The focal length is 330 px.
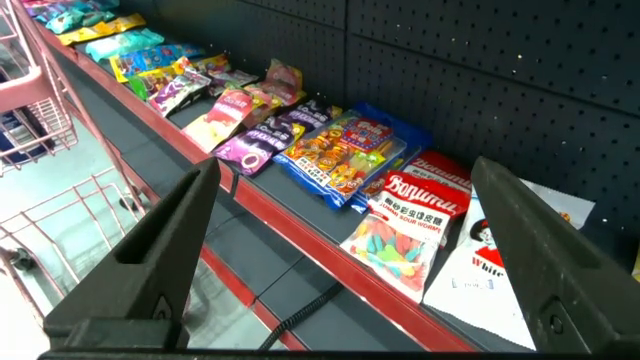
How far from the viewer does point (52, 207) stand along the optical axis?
1.21 metres

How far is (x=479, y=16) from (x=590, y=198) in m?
0.31

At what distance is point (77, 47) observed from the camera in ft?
3.38

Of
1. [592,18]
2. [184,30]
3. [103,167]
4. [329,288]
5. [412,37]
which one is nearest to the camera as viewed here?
[592,18]

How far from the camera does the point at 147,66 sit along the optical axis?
86.3cm

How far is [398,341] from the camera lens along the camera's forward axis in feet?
2.51

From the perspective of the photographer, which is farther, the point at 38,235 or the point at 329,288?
the point at 38,235

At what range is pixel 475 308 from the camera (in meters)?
0.39

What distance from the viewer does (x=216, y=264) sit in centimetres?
93.5

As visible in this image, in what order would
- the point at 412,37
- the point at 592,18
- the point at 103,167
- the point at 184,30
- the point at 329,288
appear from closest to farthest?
the point at 592,18 < the point at 412,37 < the point at 329,288 < the point at 184,30 < the point at 103,167

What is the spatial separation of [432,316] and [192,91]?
2.205ft

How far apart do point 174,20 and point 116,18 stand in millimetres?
319

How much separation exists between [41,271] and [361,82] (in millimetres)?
1113

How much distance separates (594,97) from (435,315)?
1.127 feet

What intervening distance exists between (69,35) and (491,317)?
4.588 ft

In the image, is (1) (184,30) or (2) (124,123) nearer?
(1) (184,30)

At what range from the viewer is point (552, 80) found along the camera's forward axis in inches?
17.41

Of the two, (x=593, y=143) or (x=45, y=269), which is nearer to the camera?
(x=593, y=143)

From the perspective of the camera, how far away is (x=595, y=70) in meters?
0.41

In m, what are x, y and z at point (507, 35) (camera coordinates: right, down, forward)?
(0.253, -0.201, 0.450)

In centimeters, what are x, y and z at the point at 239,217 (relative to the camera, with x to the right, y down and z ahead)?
(-25.5, 10.9, 102.2)

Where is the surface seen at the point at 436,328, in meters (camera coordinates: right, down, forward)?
(0.136, 0.173, 0.393)

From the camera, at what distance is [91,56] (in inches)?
37.63
